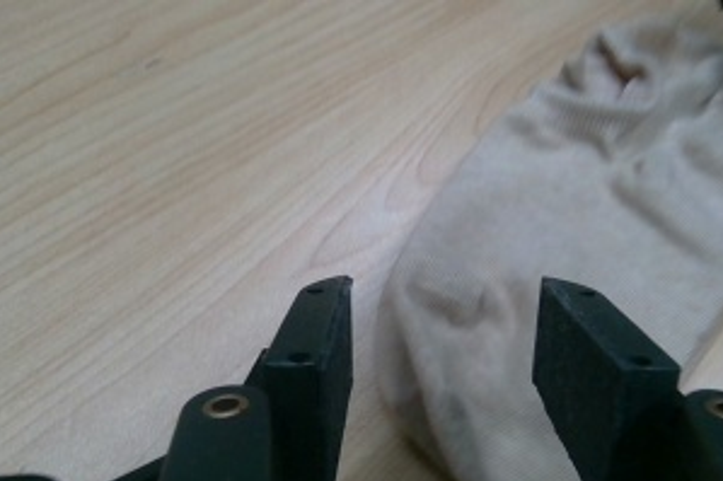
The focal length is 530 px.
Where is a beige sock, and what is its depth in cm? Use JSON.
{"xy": [610, 192], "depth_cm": 16.4}
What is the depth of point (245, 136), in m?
0.18
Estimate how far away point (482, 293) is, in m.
0.14
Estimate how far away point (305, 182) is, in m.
0.17
